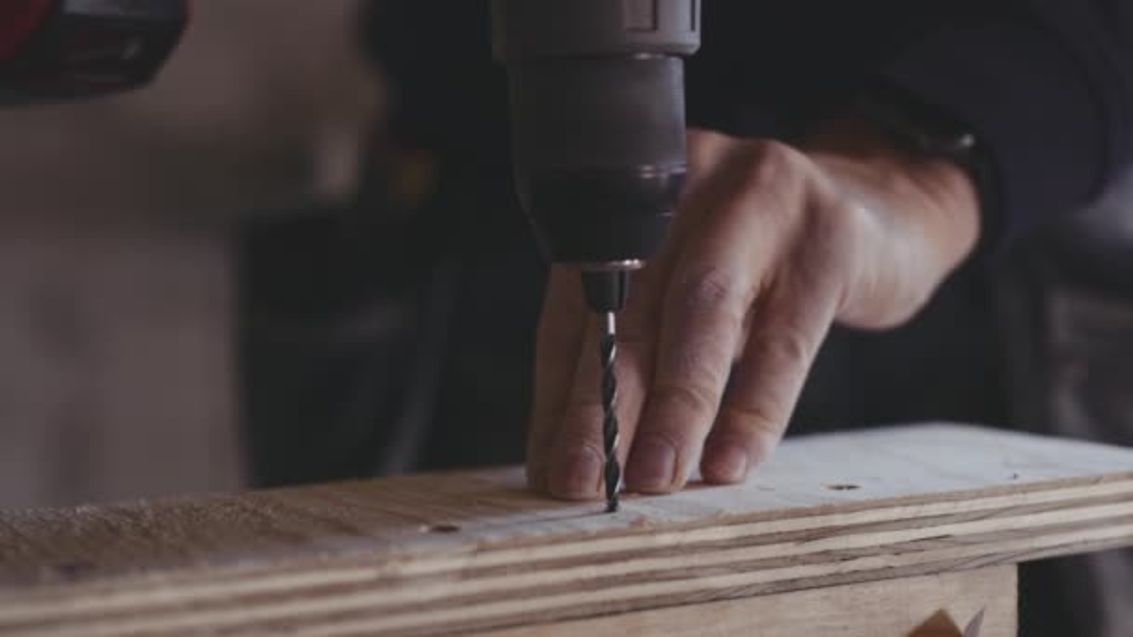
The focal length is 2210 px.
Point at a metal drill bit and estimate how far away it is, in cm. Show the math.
Position in the image: (610, 412)
Edges: (608, 311), (614, 511)
Size in pixels = √((614 - 608)² + (511 - 311)²) = 200 px
Physical size ≈ 6.0 cm
Distance from the camera = focal length × physical size / size in pixels = 2210 × 6.0 / 200 = 66.3 cm
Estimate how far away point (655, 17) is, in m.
0.612
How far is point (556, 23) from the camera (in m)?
0.610
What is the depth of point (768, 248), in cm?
75.8
